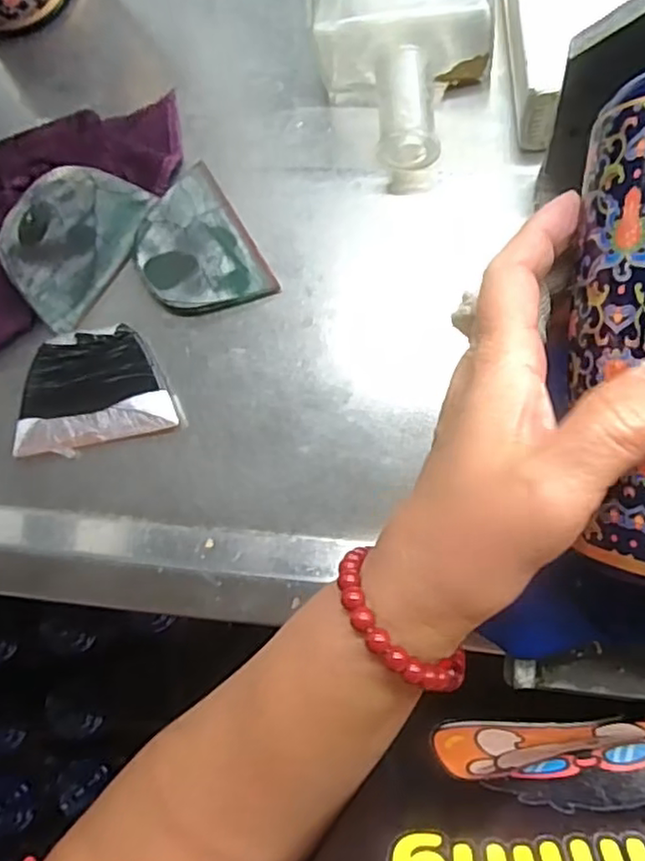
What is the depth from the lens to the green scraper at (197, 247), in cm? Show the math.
Edges: (184, 169), (262, 298)
True size across the line of sight ≈ 7.9 cm
Apparent size = √((262 − 184)² + (298 − 169)²) = 151 px
Focal length ≈ 660 px
Distance = focal length × true size ÷ apparent size = 660 × 7.9 ÷ 151 = 34.5 cm
